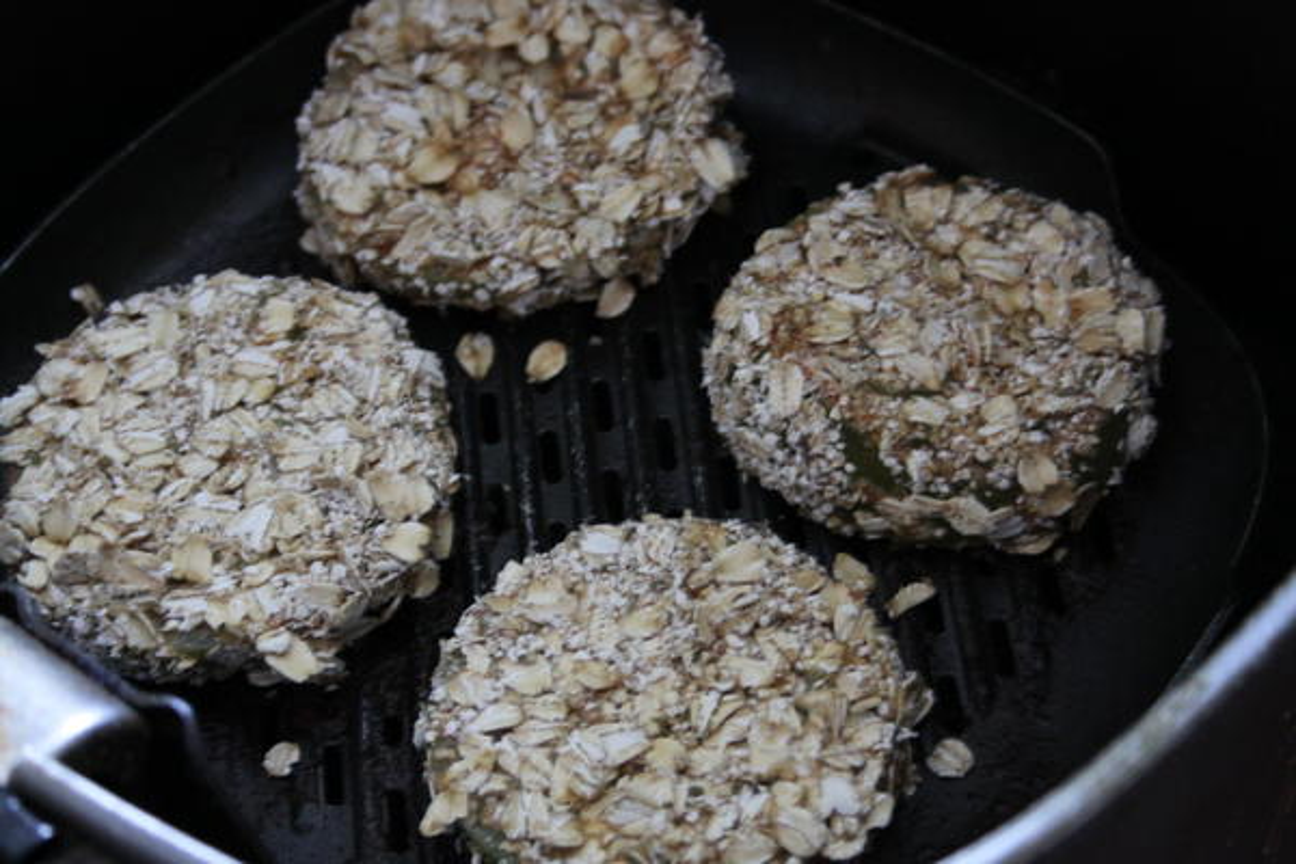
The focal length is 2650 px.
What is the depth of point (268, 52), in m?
0.482
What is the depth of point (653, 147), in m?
0.452
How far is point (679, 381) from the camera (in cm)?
45.9
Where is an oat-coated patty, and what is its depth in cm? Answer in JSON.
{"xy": [938, 361], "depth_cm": 42.8}
